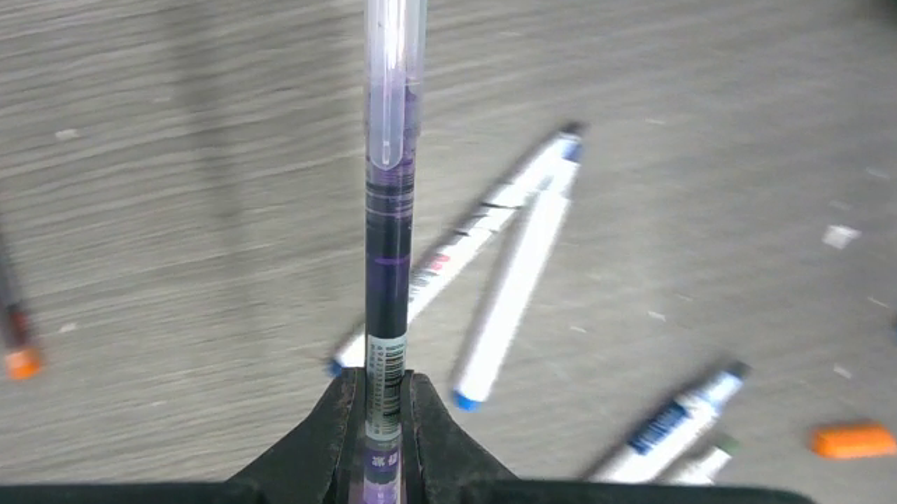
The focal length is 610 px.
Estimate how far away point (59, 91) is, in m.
0.212
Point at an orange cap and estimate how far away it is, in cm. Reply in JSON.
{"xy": [862, 438], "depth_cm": 26.8}
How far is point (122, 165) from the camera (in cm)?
22.0
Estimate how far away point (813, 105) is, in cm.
23.3
